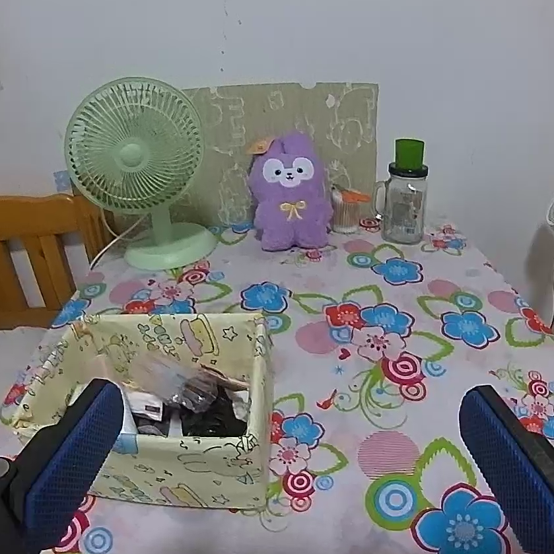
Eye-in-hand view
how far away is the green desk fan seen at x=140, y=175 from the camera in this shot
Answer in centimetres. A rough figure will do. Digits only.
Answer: 56
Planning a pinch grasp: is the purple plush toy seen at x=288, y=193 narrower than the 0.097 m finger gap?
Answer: No.
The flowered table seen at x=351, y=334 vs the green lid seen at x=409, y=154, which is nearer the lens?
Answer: flowered table
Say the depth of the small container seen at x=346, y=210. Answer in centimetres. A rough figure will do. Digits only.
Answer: 75
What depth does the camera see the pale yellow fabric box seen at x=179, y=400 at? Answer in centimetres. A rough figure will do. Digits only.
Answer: 30
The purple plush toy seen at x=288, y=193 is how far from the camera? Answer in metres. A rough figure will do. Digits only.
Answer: 0.70
